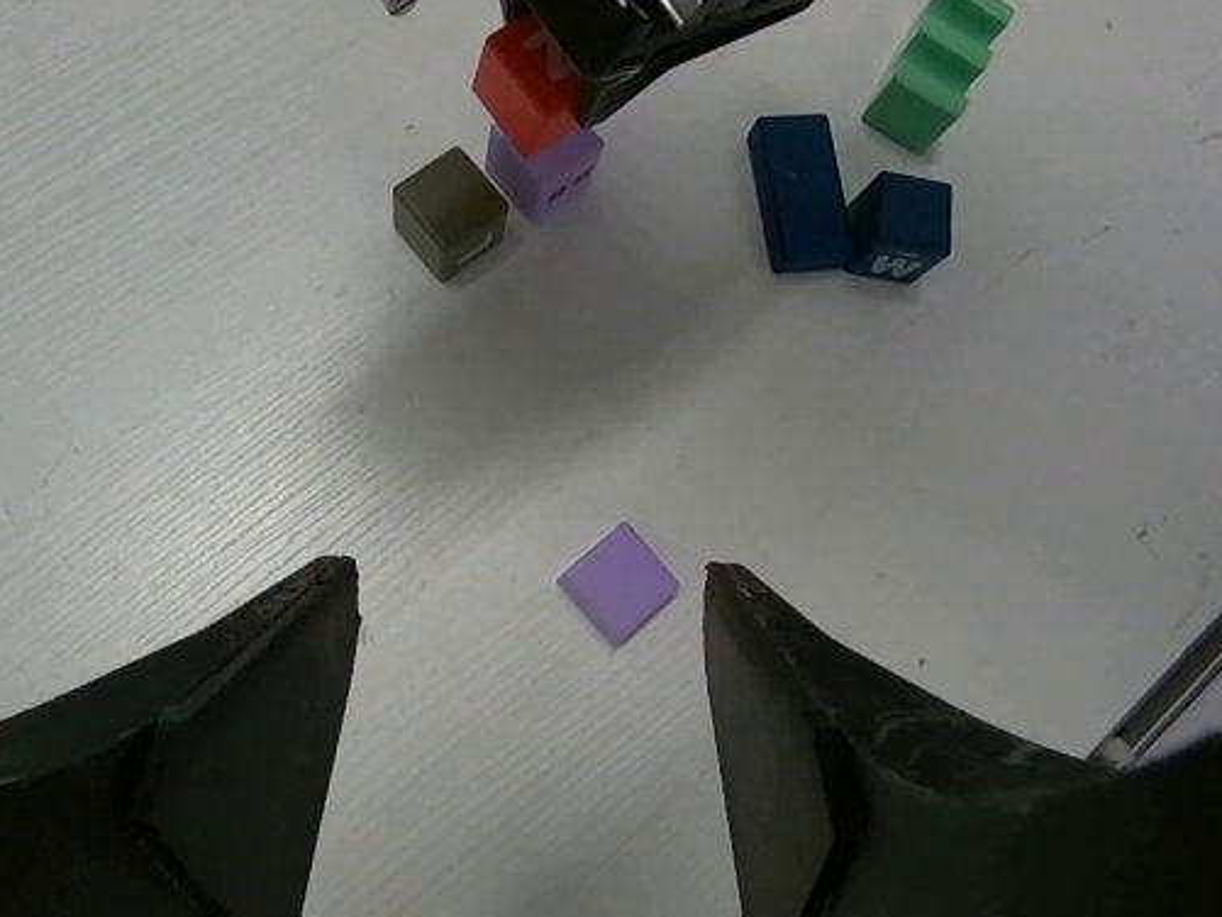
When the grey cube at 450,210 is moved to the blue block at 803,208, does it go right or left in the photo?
right
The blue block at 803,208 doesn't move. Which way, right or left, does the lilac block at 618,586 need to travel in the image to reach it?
right
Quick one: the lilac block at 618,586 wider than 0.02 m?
yes
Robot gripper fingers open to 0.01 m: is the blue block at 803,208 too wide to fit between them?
yes
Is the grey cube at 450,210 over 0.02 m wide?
yes
